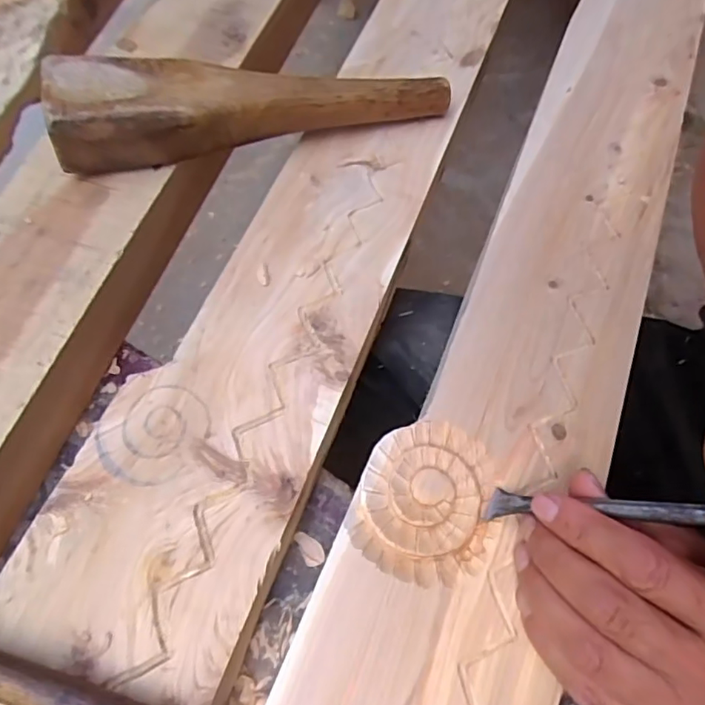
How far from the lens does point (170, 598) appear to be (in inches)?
9.91

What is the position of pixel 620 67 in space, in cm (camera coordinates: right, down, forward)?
(23.6, -25.1, 47.1)

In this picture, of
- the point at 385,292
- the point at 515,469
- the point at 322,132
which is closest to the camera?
the point at 515,469

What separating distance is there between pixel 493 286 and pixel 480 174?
3.253ft

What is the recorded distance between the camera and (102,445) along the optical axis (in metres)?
0.286

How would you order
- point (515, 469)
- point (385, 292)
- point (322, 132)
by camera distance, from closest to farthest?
point (515, 469), point (385, 292), point (322, 132)

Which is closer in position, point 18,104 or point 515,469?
point 515,469

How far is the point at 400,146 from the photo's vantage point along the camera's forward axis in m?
0.407

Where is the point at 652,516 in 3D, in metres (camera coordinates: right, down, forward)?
(0.125, 0.068, 0.223)

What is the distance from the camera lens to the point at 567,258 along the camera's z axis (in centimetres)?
35.8

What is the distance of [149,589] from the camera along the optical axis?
0.254 m

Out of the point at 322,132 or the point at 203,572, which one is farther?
the point at 322,132

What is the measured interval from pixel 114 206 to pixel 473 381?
25.5 cm

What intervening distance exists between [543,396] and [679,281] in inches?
41.35

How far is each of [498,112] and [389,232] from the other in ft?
3.839

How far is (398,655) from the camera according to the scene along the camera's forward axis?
0.242m

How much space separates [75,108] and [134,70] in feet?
0.162

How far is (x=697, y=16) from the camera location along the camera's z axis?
0.516m

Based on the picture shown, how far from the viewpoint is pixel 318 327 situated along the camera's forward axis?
326 mm

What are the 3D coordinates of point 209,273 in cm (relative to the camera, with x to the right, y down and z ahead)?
(-28.7, -15.9, 107.4)

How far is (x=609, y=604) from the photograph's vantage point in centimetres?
21.2

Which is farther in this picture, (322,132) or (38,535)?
(322,132)

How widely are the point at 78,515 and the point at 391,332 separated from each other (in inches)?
10.79
